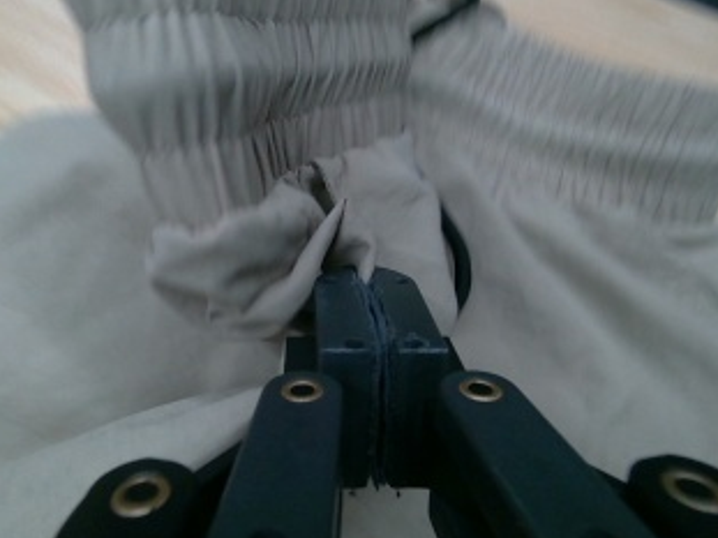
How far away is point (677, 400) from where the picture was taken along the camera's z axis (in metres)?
0.180

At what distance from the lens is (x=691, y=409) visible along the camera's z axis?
0.179 metres

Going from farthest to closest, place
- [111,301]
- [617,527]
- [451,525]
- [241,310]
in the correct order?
[111,301]
[241,310]
[451,525]
[617,527]

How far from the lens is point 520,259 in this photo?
194 mm

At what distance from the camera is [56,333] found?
16.1cm

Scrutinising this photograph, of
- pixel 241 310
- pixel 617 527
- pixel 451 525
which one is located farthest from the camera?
pixel 241 310

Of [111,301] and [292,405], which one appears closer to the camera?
[292,405]

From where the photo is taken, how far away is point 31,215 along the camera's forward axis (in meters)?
0.177

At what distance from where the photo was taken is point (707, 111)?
218 mm

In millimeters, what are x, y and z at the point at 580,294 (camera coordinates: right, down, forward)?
(82, 9, 194)

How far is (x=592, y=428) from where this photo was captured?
6.72 inches

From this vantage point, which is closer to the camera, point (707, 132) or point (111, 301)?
point (111, 301)

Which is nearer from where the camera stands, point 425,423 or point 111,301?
point 425,423

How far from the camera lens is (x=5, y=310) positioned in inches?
6.35

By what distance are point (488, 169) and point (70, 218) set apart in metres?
0.167

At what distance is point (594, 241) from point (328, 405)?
6.70 inches

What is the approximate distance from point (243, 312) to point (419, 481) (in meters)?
0.076

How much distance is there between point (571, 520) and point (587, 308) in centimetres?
15.5

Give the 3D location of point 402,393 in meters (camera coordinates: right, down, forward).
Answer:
(0.007, 0.019, 0.079)

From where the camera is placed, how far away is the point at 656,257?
20.3 centimetres

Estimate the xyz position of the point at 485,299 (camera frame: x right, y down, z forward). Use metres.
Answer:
(0.046, 0.011, 0.189)

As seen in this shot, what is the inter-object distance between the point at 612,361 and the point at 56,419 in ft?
0.611

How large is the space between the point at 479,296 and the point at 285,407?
135mm
